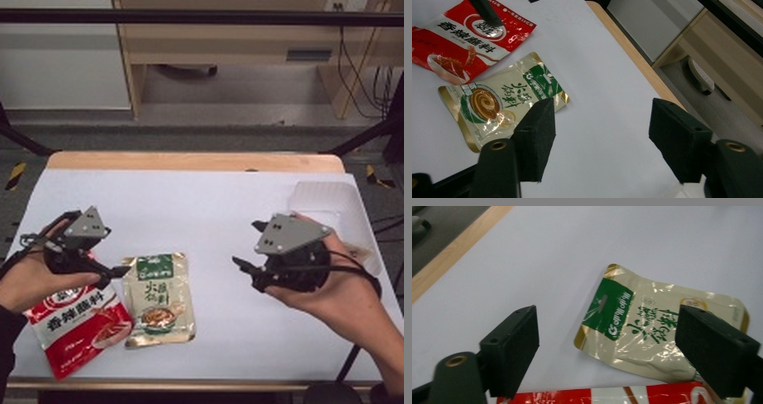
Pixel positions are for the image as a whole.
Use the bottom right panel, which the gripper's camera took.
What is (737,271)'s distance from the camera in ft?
0.767

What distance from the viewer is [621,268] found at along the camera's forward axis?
247mm

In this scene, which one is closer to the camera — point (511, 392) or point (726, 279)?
point (511, 392)

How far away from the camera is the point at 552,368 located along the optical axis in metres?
0.216

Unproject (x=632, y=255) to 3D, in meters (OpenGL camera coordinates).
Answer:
(0.068, 0.076, -0.270)

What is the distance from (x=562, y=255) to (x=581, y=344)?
157 mm

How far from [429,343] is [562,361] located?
20.2 cm

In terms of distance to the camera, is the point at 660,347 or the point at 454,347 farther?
the point at 454,347

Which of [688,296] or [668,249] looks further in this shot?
[668,249]

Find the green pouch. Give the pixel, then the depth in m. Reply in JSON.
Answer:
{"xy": [643, 330], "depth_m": 0.214}

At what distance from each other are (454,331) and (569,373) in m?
0.186

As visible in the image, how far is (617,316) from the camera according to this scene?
0.225 metres

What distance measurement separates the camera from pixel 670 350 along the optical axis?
192 mm

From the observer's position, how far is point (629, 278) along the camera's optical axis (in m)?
0.245

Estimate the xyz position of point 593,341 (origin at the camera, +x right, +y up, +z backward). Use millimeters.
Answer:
(7, -42, -204)

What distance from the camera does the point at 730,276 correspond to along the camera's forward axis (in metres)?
0.232

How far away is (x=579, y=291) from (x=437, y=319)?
225 millimetres

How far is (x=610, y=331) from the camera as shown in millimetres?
215
